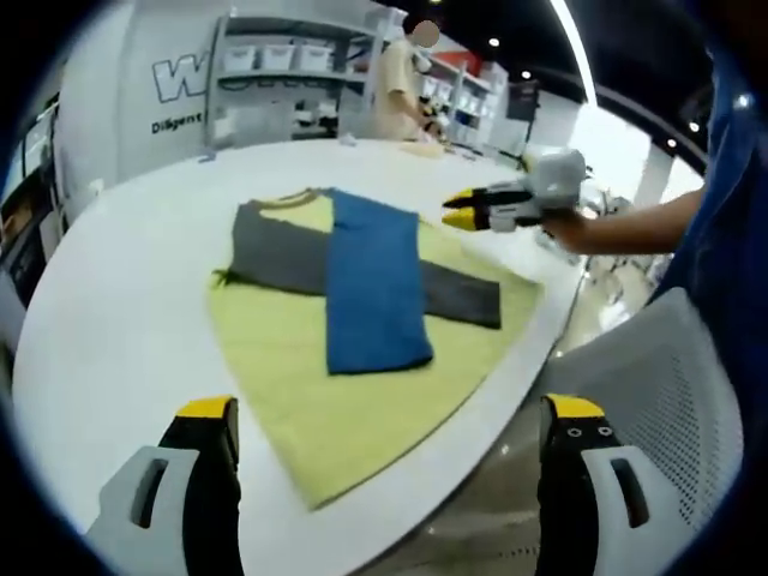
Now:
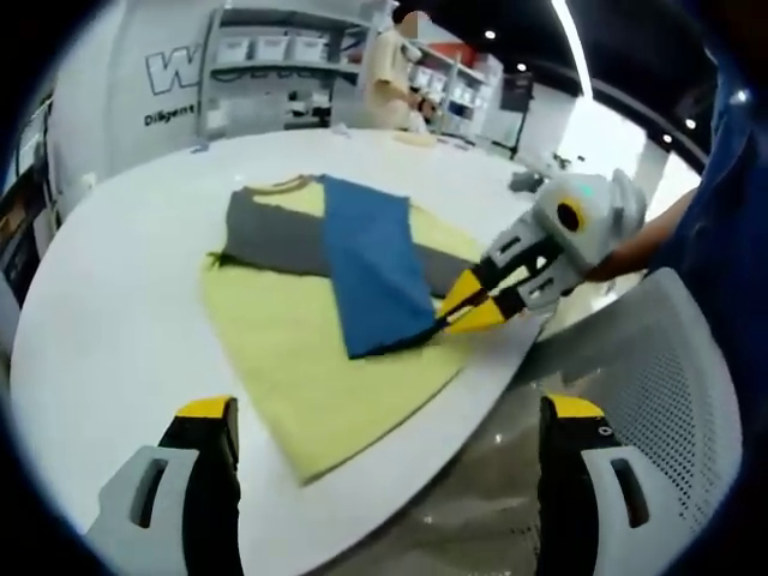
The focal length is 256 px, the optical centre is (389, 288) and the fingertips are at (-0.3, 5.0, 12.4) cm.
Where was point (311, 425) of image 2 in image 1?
[320, 448]
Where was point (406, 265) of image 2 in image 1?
[412, 283]
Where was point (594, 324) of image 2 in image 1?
[605, 346]
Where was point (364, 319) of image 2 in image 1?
[371, 339]
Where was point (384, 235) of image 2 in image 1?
[391, 252]
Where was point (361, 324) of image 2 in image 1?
[369, 344]
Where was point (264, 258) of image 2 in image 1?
[270, 276]
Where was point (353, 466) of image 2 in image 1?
[363, 490]
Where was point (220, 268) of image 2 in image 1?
[226, 286]
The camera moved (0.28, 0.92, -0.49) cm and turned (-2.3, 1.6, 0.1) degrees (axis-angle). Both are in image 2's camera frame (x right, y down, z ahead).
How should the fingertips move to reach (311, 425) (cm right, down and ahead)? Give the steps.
Same point in image 1: (320, 448)
Lens distortion: too large to triangulate
Depth ≈ 14.8 cm
Right of the camera ≈ -5.2 cm
Down from the camera ≈ 9.1 cm
Offset = (right, down, depth) - fingertips = (-5.2, 9.1, 14.8) - (-0.3, 5.0, 12.4) = (-4.9, 4.1, 2.4) cm
Between the fingers? no
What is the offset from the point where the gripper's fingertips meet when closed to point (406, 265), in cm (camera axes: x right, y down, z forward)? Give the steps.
Same point in image 1: (412, 283)
Lens distortion: small
Corrected for the turn = (412, 283) rotated by (2.3, -1.6, -0.1) degrees = (405, 273)
Shift in y = 273 - 265 = 8 px, too small to triangulate
Depth ≈ 29.0 cm
Right of the camera = (x - centre x) * depth / focal length = (406 - 389) * 29.0 / 256 = 1.9 cm
Down from the camera = (y - centre y) * depth / focal length = (265 - 288) * 29.0 / 256 = -2.6 cm
Offset = (right, down, depth) - fingertips = (1.9, -2.6, 29.0) - (-0.3, 5.0, 12.4) = (2.2, -7.6, 16.6) cm
Between the fingers? no
